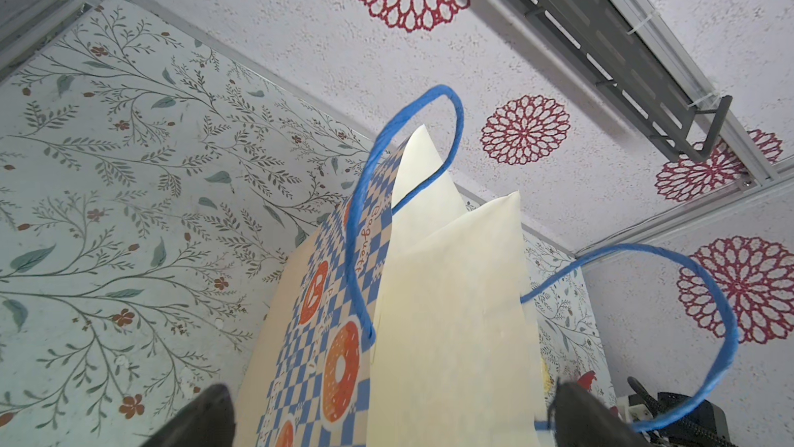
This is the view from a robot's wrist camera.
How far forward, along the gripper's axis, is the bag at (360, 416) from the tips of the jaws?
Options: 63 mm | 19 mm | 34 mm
34 mm
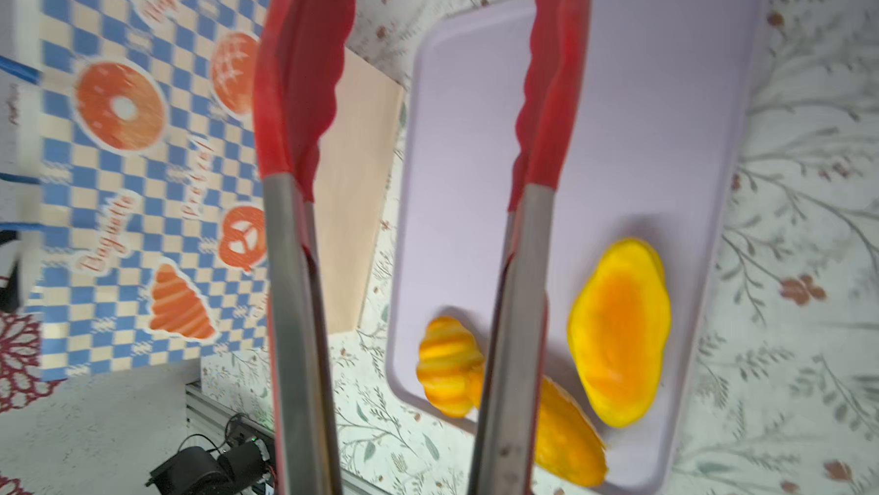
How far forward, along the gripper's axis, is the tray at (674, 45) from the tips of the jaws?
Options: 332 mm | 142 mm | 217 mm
217 mm
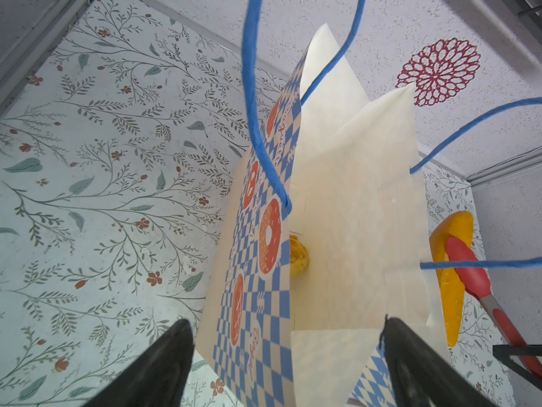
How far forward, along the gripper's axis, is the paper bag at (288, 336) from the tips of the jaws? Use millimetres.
7 mm
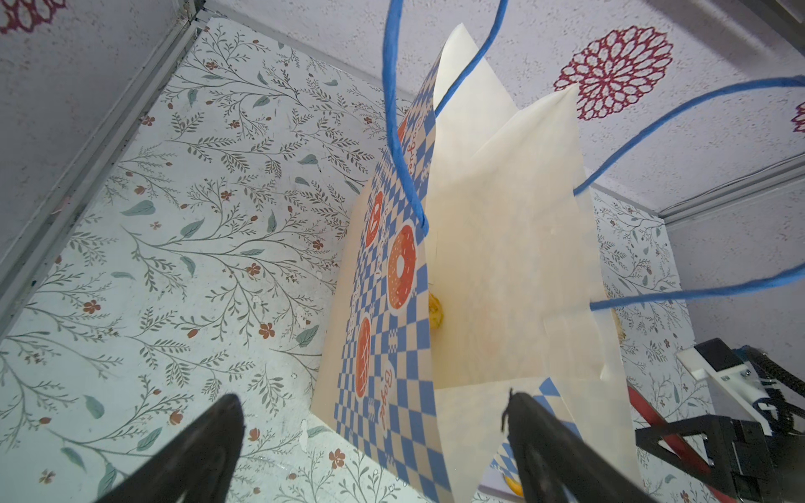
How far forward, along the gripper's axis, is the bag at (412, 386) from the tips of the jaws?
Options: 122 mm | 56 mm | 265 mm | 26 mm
26 mm
